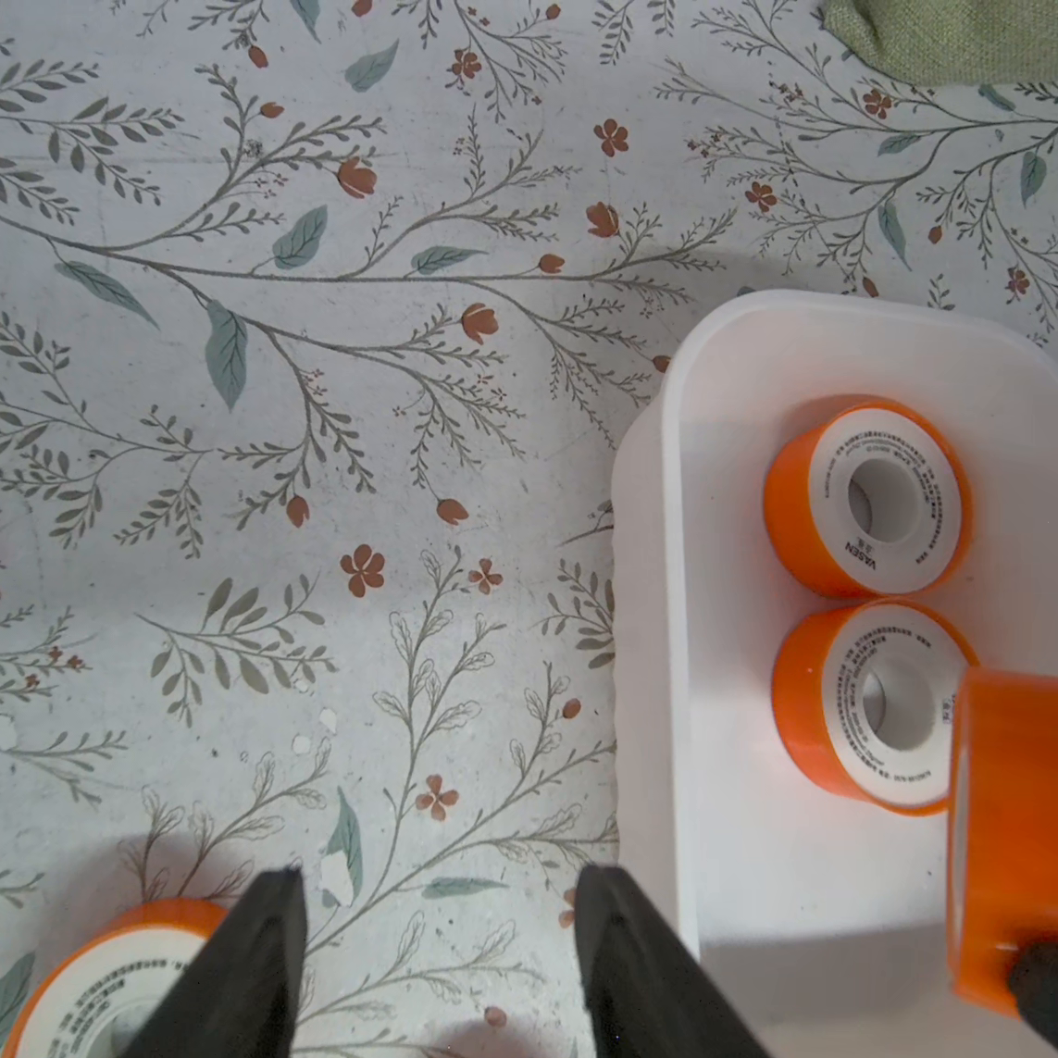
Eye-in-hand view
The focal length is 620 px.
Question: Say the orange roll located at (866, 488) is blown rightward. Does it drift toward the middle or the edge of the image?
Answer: The edge

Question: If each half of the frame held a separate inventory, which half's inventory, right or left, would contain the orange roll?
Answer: Right

